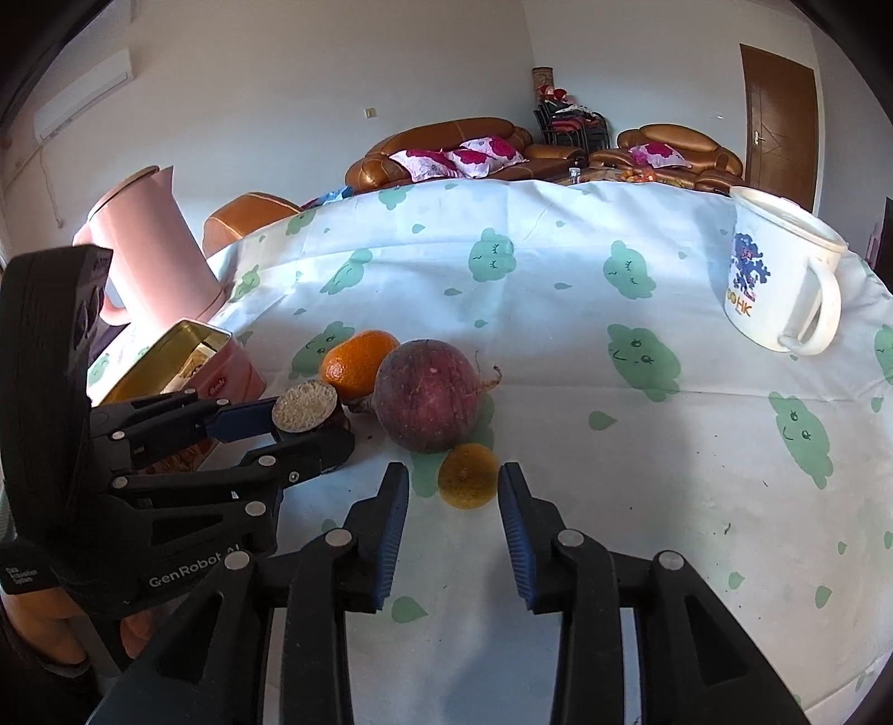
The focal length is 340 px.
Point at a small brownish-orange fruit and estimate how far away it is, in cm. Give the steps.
Position in the image: (467, 474)
Edges: (463, 510), (472, 443)
Span in pixels = √((472 - 463)² + (510 - 443)²) = 68 px
Physical span ≈ 2.7 cm
Depth = focal length · physical span / span in pixels = 340 · 2.7 / 68 = 13.5 cm
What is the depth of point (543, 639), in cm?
9.4
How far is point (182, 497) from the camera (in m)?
0.084
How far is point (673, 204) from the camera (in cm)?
23.7
